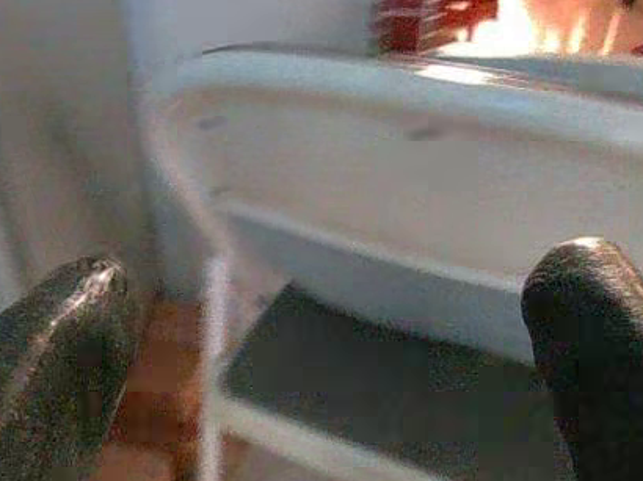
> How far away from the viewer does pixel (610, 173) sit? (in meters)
0.301 m
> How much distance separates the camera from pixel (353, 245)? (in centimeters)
46.0 cm
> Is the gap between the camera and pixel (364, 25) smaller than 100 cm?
yes
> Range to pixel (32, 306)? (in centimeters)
7.8 cm
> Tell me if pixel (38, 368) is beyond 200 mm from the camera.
no
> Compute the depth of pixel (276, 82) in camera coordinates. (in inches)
13.1 in
